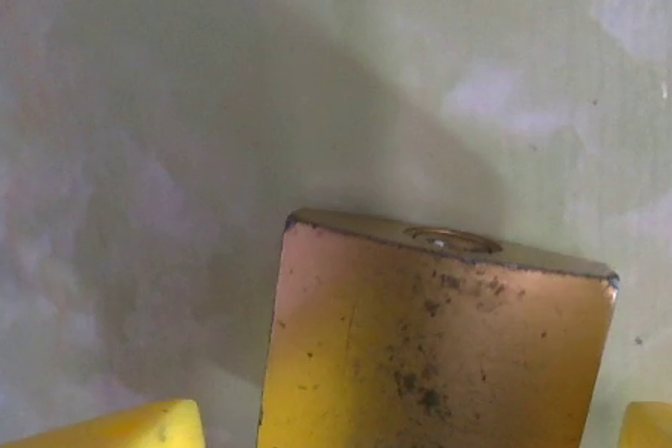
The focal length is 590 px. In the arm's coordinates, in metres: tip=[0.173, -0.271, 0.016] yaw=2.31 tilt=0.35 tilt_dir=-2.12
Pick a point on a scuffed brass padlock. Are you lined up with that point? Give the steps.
Scuffed brass padlock: pixel (435, 360)
Going straight down, the gripper lands at: (409, 393)
Error right in the image ≈ 0.004 m
Error up in the image ≈ 0.012 m
Image right, in the arm's axes = (cos(yaw), sin(yaw)) = (cos(2.31), sin(2.31)) = (-0.674, 0.739)
Image up, in the arm's axes = (-sin(yaw), cos(yaw)) = (-0.739, -0.674)
Move = error right × image right + error up × image up = 0.004 × (-0.674, 0.739) + 0.012 × (-0.739, -0.674) = (-0.012, -0.005) m
Goal = tip + move = (0.173, -0.271) + (-0.012, -0.005) = (0.161, -0.276) m
Distance to move = √((-0.012)² + (-0.005)²) = 0.013 m
Lined up (within 0.02 m)? 0.013 < 0.02, so yes
